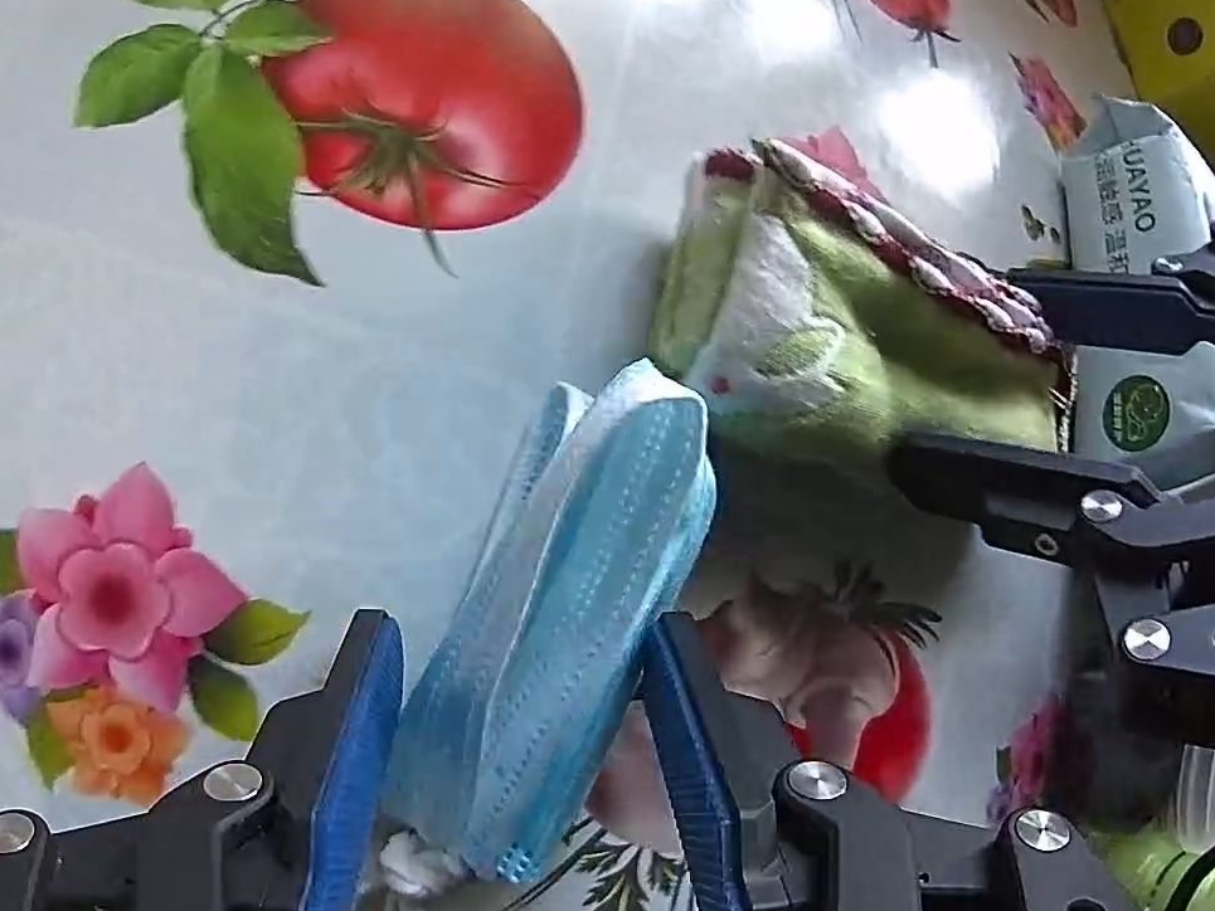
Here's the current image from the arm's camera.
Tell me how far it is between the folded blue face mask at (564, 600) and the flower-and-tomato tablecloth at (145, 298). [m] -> about 0.087 metres
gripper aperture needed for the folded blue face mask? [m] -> about 0.029 metres
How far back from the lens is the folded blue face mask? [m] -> about 0.110 metres
